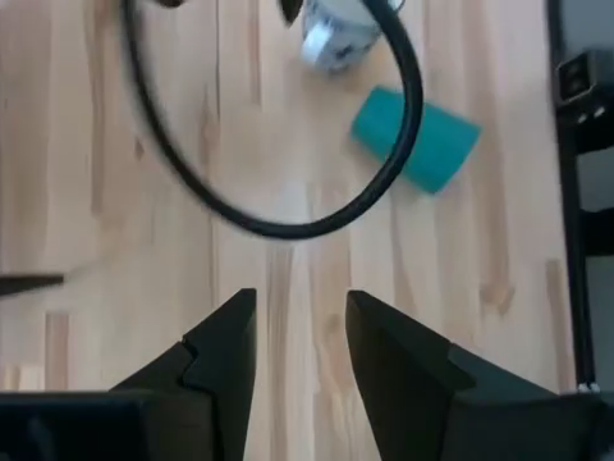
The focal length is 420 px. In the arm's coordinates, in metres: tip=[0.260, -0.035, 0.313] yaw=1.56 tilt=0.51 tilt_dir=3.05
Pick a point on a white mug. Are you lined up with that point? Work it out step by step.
White mug: pixel (340, 27)
Going straight down, the gripper lands at: (262, 302)
Error right in the image ≈ 0.061 m
Error up in the image ≈ 0.227 m
Image right, in the arm's axes = (cos(yaw), sin(yaw)) = (cos(1.56), sin(1.56)) = (0.011, 1.000)
Image up, in the arm's axes = (-sin(yaw), cos(yaw)) = (-1.000, 0.011)
Move = error right × image right + error up × image up = 0.061 × (0.011, 1.000) + 0.227 × (-1.000, 0.011) = (-0.226, 0.063) m
New position = tip + move = (0.260, -0.035) + (-0.226, 0.063) = (0.034, 0.028) m
Length of the move = √((-0.226)² + 0.063²) = 0.235 m
Lined up (within 0.02 m)? 0.235 ≥ 0.02, so no
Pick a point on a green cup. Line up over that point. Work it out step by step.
Green cup: pixel (448, 133)
Going straight down, the gripper lands at: (262, 302)
Error right in the image ≈ 0.161 m
Error up in the image ≈ 0.148 m
Image right, in the arm's axes = (cos(yaw), sin(yaw)) = (cos(1.56), sin(1.56)) = (0.011, 1.000)
Image up, in the arm's axes = (-sin(yaw), cos(yaw)) = (-1.000, 0.011)
Move = error right × image right + error up × image up = 0.161 × (0.011, 1.000) + 0.148 × (-1.000, 0.011) = (-0.146, 0.163) m
New position = tip + move = (0.260, -0.035) + (-0.146, 0.163) = (0.114, 0.128) m
Length of the move = √((-0.146)² + 0.163²) = 0.219 m
Already lined up (within 0.02 m)? 0.219 ≥ 0.02, so no
